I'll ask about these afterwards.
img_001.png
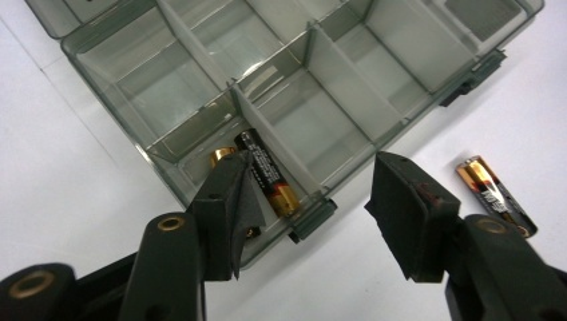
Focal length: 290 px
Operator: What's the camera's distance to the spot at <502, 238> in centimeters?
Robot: From the lens, the spot at <502, 238> is about 6.4 cm away.
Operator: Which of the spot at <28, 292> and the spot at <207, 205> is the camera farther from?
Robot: When the spot at <28, 292> and the spot at <207, 205> are compared by camera distance, the farther is the spot at <207, 205>.
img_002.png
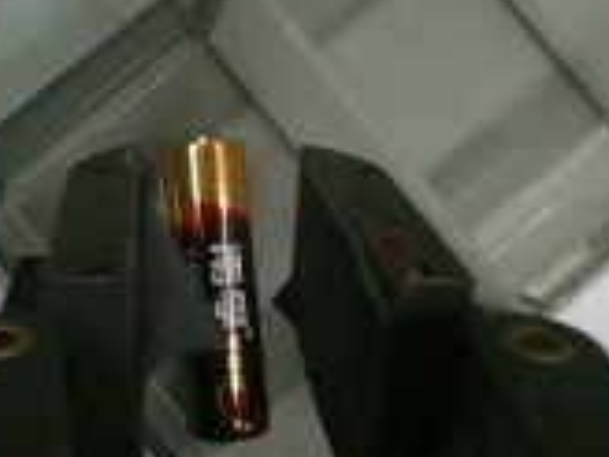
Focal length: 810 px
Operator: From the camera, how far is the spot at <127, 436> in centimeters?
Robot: The spot at <127, 436> has a depth from the camera of 7.8 cm.
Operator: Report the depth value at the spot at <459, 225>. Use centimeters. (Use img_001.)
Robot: The distance between the camera and the spot at <459, 225> comes out to 7.2 cm.
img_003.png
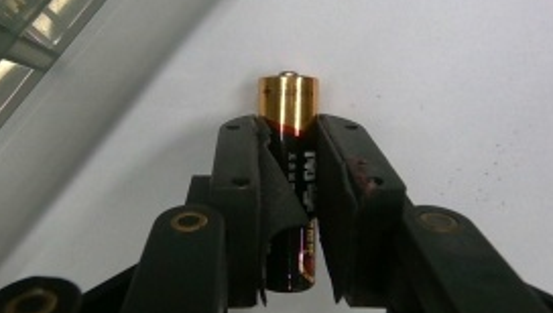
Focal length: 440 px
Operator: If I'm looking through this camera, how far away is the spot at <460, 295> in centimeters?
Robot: Along the camera's viewing axis, the spot at <460, 295> is 5.8 cm out.
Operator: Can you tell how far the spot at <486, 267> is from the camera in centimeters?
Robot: Relative to the camera, the spot at <486, 267> sits at a depth of 6.4 cm.
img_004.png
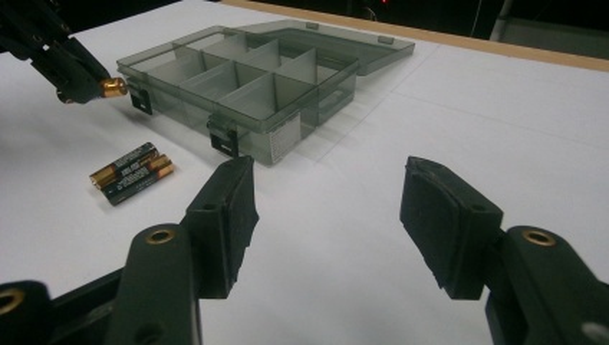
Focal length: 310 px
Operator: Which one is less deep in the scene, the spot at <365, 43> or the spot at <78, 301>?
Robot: Out of the spot at <365, 43> and the spot at <78, 301>, closest to the camera is the spot at <78, 301>.
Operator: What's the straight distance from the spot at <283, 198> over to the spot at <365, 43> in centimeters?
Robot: Measured point to point, the spot at <283, 198> and the spot at <365, 43> are 28.9 cm apart.
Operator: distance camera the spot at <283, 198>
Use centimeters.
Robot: The camera sees the spot at <283, 198> at a depth of 21.2 cm.
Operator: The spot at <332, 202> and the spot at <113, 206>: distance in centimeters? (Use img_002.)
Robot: The distance separating the spot at <332, 202> and the spot at <113, 206> is roughly 2.6 cm.
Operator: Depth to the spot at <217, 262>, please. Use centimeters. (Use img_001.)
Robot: The z-distance from the camera to the spot at <217, 262> is 7.7 cm.
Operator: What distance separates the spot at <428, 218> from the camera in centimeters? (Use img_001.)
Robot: The spot at <428, 218> lies at roughly 7.2 cm from the camera.
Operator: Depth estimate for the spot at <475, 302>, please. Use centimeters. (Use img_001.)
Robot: The depth of the spot at <475, 302> is 6.4 cm.
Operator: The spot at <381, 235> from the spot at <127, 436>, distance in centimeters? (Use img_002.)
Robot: The spot at <381, 235> and the spot at <127, 436> sit about 3.3 cm from each other.
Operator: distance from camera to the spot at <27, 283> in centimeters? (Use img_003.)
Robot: From where the picture was taken, the spot at <27, 283> is about 6.0 cm away.
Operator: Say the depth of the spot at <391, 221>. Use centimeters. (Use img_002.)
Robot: Relative to the camera, the spot at <391, 221> sits at a depth of 9.3 cm.
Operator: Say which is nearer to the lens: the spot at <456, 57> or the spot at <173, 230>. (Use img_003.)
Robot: Of the spot at <456, 57> and the spot at <173, 230>, the shallower in depth is the spot at <173, 230>.
